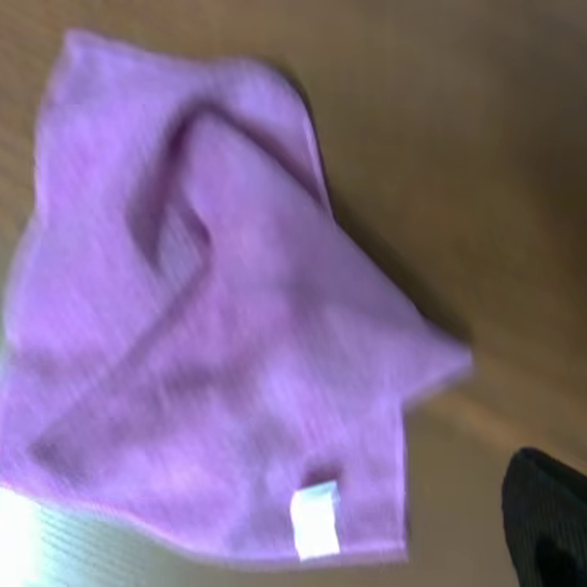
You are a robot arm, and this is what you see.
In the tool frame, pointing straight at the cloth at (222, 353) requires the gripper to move down.
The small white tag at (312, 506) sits 18.5 centimeters from the gripper's fingertips.
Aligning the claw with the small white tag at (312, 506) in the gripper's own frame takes 3.3 centimeters to the right and 13.5 centimeters down.
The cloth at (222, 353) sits 16.8 centimeters from the gripper's fingertips.
